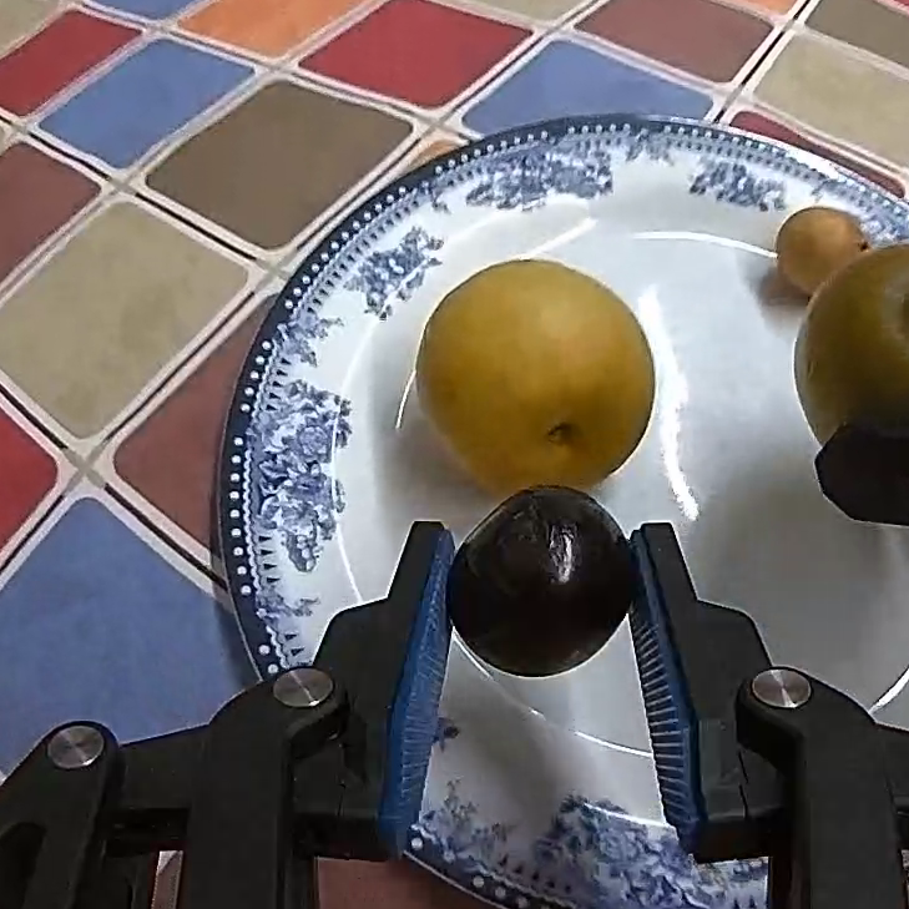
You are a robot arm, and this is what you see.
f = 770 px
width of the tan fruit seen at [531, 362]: 0.04 meters
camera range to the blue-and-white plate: 0.12 meters
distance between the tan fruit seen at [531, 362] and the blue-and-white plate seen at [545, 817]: 0.09 meters
